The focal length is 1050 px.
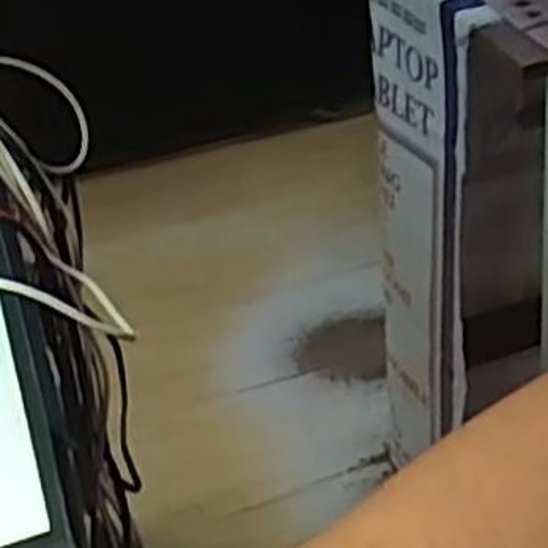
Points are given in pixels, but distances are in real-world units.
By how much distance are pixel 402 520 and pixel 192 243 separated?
1.447 metres

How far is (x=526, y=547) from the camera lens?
282 millimetres

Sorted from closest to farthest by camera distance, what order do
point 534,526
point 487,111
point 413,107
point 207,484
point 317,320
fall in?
point 534,526, point 413,107, point 487,111, point 207,484, point 317,320

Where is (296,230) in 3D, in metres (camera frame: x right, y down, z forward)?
(0.039, -0.074, 1.786)

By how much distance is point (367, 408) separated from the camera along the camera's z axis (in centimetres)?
137.7

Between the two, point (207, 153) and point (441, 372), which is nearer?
point (441, 372)

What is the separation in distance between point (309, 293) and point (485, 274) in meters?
0.462

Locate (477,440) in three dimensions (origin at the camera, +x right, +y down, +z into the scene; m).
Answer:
(0.061, 0.049, 0.316)

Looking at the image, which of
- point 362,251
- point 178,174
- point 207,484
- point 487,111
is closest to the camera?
point 487,111

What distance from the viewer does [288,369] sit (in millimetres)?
1455

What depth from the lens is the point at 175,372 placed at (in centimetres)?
143.6

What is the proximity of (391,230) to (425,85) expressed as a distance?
0.191 m

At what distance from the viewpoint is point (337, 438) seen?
4.395 feet

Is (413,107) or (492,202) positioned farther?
(492,202)

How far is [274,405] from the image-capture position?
1396 mm

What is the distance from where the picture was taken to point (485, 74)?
3.332ft

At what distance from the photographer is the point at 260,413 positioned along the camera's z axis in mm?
1390

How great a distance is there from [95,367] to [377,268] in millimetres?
1037

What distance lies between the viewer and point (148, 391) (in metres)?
1.407

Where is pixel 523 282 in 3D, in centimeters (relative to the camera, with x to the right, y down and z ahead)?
(28.3, 0.9, 118.6)

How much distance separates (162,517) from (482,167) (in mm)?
557

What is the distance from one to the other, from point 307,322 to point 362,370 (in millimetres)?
128

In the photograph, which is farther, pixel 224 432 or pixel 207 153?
pixel 207 153
